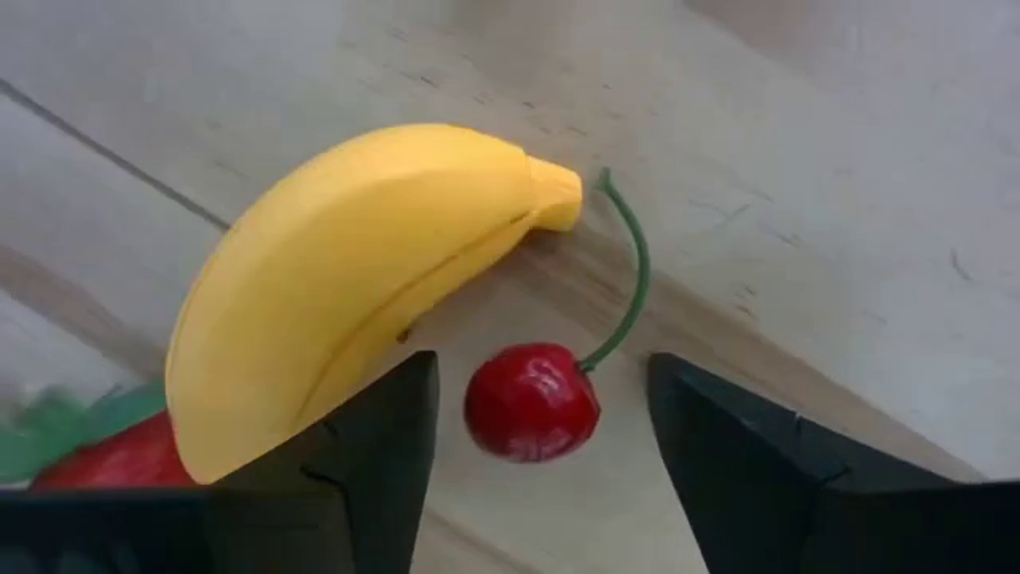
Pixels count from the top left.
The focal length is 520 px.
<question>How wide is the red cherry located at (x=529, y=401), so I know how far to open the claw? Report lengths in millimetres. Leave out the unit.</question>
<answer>24</answer>
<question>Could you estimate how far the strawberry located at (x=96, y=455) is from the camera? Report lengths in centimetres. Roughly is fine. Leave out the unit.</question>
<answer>10</answer>
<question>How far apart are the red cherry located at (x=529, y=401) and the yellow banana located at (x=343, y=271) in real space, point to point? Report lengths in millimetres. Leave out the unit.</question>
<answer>38</answer>
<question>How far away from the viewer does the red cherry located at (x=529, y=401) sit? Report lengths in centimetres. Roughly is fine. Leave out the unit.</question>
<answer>9</answer>
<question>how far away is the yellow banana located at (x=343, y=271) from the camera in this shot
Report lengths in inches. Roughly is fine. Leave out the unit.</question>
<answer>3</answer>
